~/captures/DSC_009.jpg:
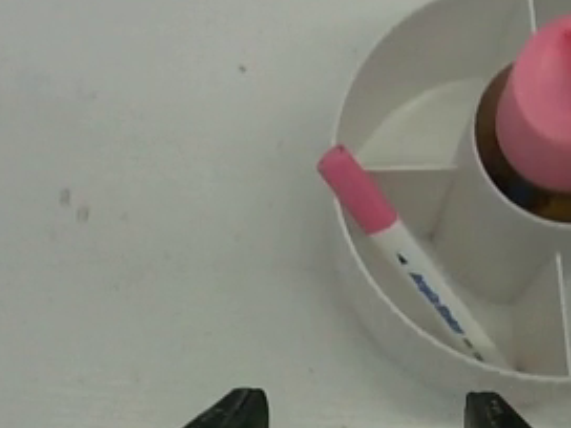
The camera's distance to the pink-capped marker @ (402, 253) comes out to twenty-seven centimetres.
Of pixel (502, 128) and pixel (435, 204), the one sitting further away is pixel (435, 204).
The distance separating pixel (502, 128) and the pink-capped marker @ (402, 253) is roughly six centimetres.
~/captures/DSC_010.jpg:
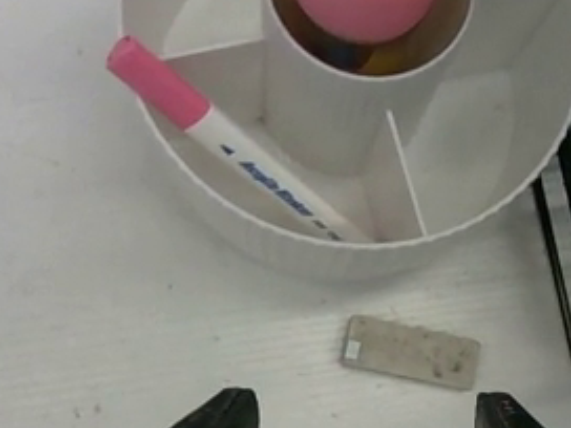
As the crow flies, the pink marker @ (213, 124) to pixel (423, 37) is seven centimetres.
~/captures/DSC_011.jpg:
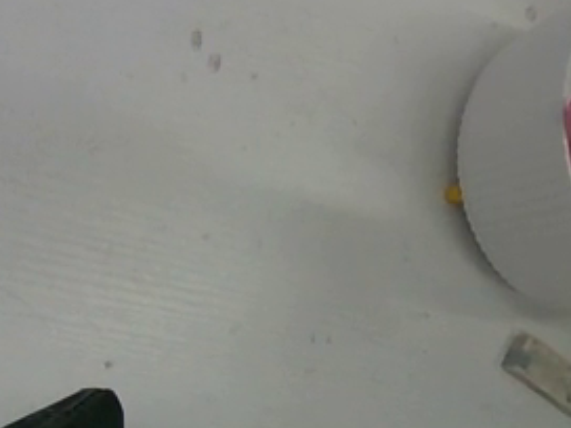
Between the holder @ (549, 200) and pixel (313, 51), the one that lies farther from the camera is pixel (313, 51).
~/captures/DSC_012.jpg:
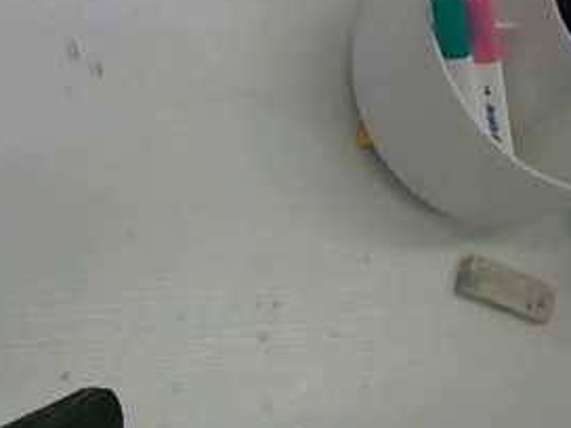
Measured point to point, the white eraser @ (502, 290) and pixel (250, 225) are thirteen centimetres apart.
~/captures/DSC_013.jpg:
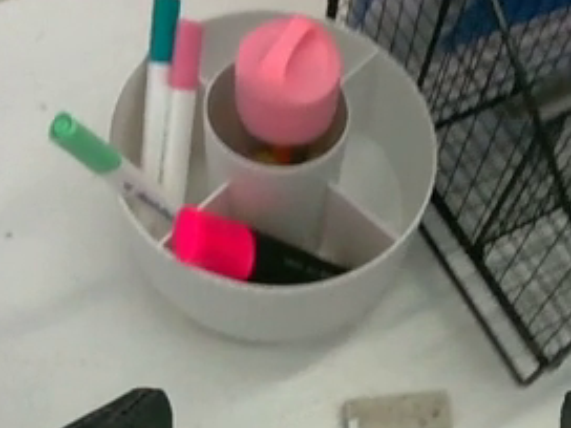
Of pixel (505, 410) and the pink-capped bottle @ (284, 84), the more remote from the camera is pixel (505, 410).
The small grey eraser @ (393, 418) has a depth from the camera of forty centimetres.
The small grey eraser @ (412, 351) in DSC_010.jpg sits thirty-two centimetres from the camera.
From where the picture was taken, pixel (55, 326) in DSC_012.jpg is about thirty-four centimetres away.
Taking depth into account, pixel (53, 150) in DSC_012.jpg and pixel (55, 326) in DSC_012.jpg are seven centimetres apart.
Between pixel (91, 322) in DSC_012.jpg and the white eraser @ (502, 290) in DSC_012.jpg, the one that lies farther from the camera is the white eraser @ (502, 290) in DSC_012.jpg.
